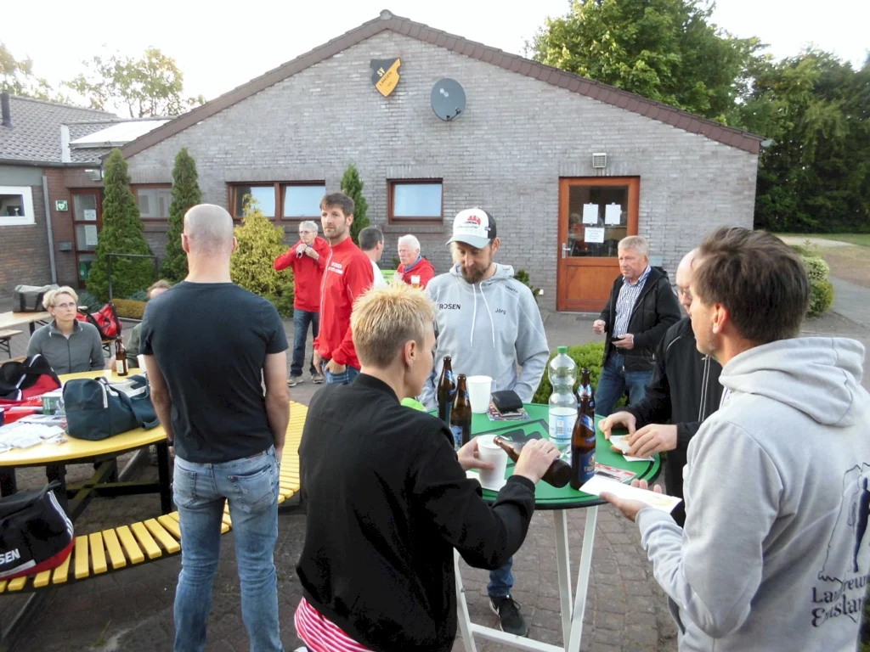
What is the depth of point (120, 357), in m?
4.035
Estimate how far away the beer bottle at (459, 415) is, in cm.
208.0
